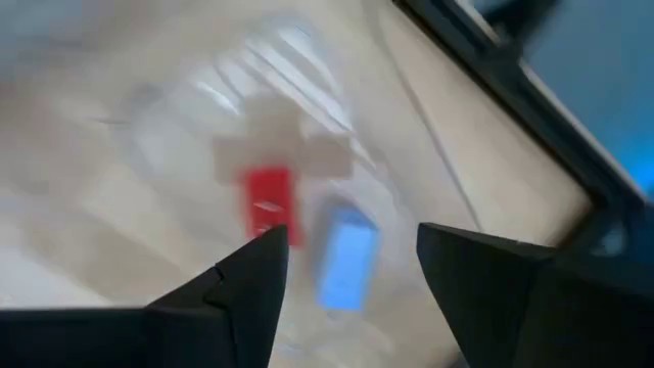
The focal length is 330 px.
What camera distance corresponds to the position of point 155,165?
225 millimetres

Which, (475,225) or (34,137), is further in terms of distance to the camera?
(475,225)

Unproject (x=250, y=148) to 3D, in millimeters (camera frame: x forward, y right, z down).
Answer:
(231, -52, -25)

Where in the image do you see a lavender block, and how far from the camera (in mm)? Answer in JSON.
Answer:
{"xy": [345, 254], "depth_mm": 200}

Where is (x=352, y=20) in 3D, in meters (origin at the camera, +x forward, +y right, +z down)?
(0.224, 0.018, -0.110)

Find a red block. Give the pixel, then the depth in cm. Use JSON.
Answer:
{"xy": [270, 204], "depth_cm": 18.3}

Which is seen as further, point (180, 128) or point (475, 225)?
point (475, 225)

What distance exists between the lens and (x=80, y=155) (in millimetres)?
218

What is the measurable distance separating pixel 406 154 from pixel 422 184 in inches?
1.05

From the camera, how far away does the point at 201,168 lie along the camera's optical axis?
0.230 meters

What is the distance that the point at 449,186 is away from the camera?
10.10 inches

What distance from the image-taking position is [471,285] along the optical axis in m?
0.076

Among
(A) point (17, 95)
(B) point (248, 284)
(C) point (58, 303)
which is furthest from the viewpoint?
(C) point (58, 303)

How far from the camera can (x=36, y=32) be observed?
201mm

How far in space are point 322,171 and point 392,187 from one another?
0.180 feet

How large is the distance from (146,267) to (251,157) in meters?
0.109

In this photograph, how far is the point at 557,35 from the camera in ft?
0.807

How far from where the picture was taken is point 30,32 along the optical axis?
20.1 centimetres

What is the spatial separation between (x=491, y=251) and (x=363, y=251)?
0.130 m
